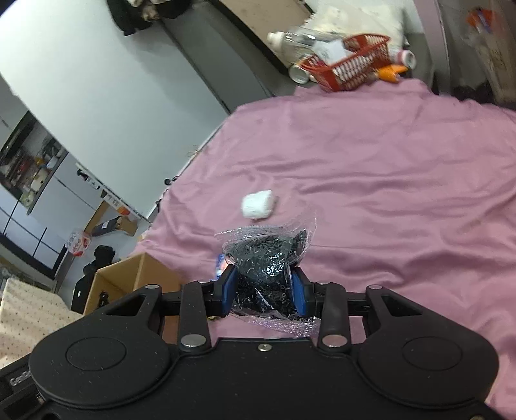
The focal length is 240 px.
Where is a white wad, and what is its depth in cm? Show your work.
Position in the image: (258, 204)
Endpoints: (240, 208), (276, 203)
Span in pixels = √((276 - 240)² + (208 - 203)²) = 36 px
Actual span ≈ 5.2 cm
Distance = focal length · actual span / span in pixels = 240 · 5.2 / 36 = 34.7 cm
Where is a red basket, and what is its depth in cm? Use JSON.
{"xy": [352, 66], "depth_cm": 40.3}
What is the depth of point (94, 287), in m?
0.326
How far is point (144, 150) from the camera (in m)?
1.255
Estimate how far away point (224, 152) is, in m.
0.500
